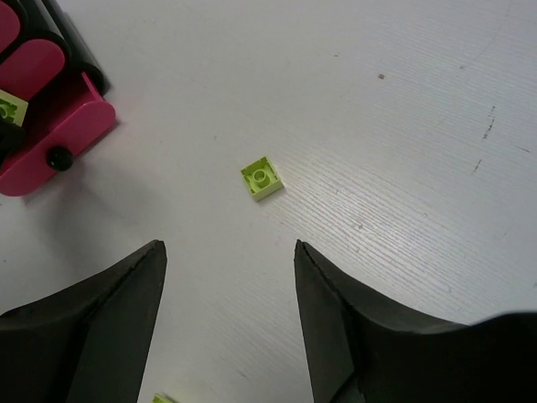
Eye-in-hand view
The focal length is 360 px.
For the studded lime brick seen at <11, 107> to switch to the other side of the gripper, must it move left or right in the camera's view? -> Right.
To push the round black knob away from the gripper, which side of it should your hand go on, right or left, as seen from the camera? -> Right.
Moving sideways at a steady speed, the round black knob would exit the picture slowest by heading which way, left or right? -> Right.
